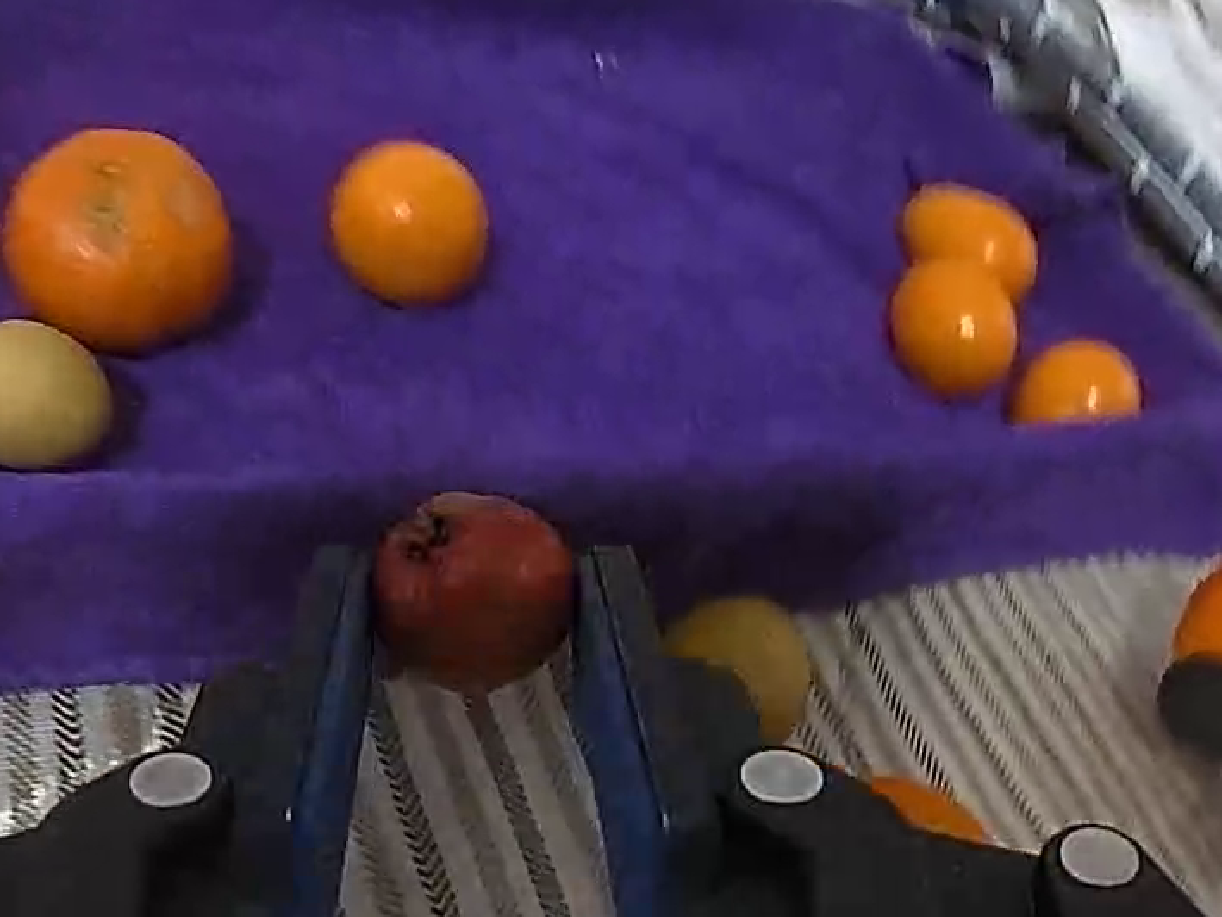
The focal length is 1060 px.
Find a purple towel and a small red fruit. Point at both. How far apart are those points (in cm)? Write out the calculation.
Purple towel: pixel (659, 130), depth ~ 30.3 cm
Small red fruit: pixel (476, 588), depth ~ 11.1 cm
Offset across the image ~ 9.8 cm
Depth offset = 30.3 - 11.1 = 19.2 cm
Total distance = sqrt(offset across the image**2 + depth offset**2) = sqrt(9.8**2 + 19.2**2) = 21.6 cm
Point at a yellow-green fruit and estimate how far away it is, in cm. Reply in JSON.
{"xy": [28, 392], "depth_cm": 14.8}
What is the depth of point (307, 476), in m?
0.134
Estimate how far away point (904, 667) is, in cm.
18.4
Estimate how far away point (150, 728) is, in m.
0.139
